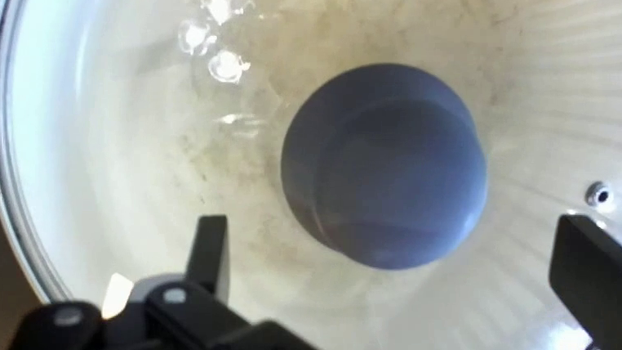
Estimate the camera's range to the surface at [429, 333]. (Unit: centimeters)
31.5 cm
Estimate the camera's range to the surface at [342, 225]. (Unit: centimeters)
17.8 cm
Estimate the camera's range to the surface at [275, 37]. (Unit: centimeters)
27.2 cm
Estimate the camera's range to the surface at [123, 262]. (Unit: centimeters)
29.2 cm
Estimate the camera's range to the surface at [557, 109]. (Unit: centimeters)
27.6 cm
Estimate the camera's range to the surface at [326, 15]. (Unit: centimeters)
27.2 cm
